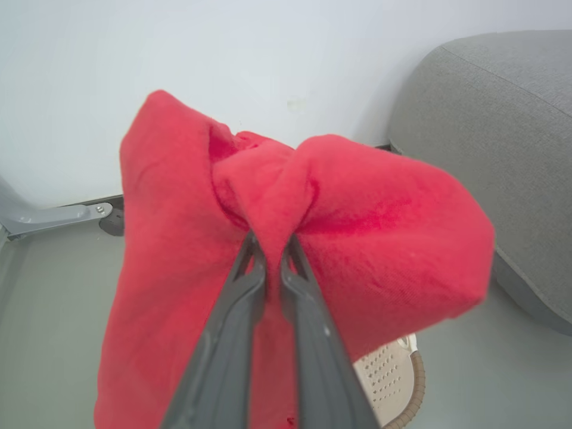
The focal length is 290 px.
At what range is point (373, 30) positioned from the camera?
582 millimetres

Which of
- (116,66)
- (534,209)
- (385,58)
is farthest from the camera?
(385,58)

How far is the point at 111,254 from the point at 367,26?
691 mm

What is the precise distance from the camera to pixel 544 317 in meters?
0.444

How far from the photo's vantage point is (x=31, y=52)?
41.9 centimetres

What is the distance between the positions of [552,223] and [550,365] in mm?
258

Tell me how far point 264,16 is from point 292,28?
5.5 centimetres

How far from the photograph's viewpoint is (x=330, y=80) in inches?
24.68

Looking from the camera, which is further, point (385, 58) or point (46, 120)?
point (385, 58)

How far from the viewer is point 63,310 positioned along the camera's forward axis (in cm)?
49.0

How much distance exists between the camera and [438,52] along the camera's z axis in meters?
0.577

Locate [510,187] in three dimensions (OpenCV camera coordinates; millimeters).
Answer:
(341, -40, 451)

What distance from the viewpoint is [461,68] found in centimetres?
52.4

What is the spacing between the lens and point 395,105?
26.42 inches

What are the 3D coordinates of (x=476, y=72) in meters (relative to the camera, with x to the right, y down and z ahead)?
(0.320, -0.237, 0.500)

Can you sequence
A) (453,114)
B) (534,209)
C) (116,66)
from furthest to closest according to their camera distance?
(453,114) > (116,66) > (534,209)

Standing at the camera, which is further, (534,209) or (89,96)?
(89,96)

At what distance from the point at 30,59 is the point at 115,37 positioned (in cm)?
13.7

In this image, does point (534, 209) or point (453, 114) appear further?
point (453, 114)

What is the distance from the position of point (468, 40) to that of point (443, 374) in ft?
1.985

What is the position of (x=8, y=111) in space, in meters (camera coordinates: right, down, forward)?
(-0.476, -0.178, 0.456)

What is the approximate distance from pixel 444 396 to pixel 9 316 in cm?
75.9

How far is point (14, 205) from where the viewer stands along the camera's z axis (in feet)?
1.753
